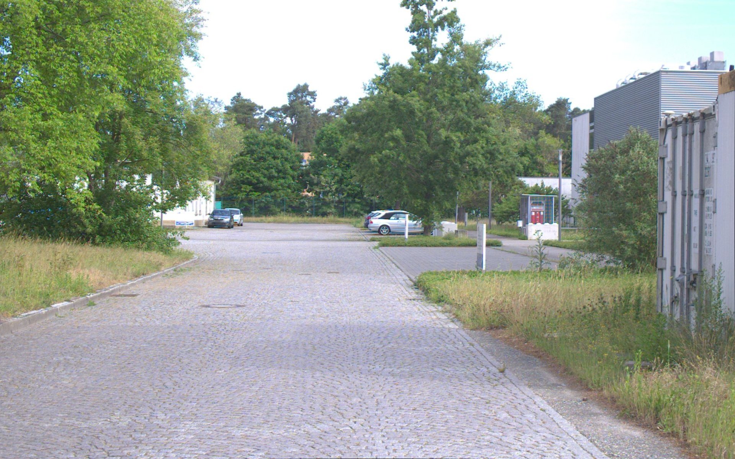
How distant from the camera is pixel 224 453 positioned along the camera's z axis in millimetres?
8041

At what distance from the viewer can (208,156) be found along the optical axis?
37285mm

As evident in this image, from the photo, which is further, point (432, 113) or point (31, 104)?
point (432, 113)

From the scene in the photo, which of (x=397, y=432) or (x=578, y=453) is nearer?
(x=578, y=453)

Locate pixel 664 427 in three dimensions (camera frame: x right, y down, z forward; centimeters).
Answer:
(206, 138, 903)

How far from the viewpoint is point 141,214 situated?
36999mm

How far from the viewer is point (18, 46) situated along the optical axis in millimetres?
27497

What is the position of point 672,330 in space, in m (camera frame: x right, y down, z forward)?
(2.80, 0.95, 11.94)

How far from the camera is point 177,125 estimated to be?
38.0m

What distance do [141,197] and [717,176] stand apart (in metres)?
26.0

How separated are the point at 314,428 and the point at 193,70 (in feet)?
92.5

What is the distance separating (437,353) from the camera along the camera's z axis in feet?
44.8

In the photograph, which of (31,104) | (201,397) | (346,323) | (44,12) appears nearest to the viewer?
(201,397)

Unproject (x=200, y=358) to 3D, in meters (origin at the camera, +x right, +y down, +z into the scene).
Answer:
(-1.64, 1.33, 13.07)

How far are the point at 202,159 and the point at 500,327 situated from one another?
22.8m

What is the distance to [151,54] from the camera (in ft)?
96.0

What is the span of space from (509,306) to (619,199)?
10950mm

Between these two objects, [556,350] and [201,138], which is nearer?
[556,350]

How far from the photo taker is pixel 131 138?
116ft

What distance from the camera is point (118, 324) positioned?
679 inches

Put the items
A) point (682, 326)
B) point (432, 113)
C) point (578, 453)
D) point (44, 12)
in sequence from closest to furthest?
point (578, 453) → point (682, 326) → point (44, 12) → point (432, 113)

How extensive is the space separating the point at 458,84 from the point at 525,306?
48.5 m

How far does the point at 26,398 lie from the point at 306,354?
3.72m
